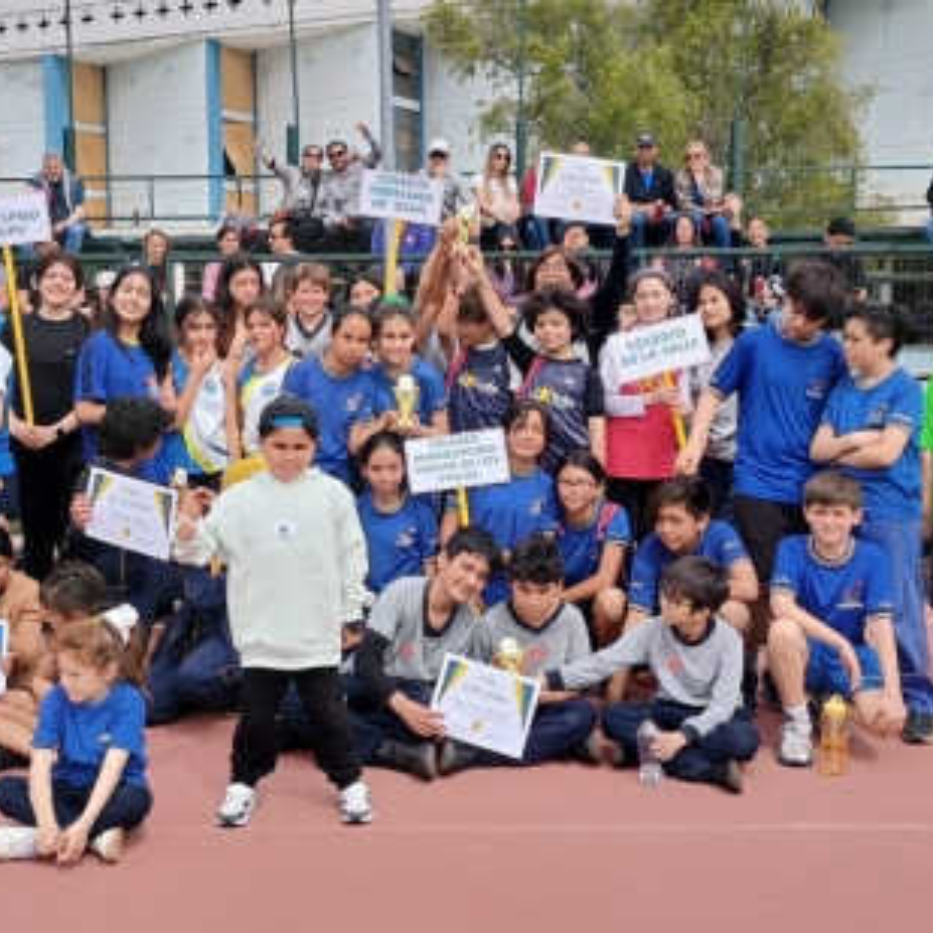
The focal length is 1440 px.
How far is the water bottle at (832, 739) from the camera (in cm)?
584.2
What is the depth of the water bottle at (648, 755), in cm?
574.2
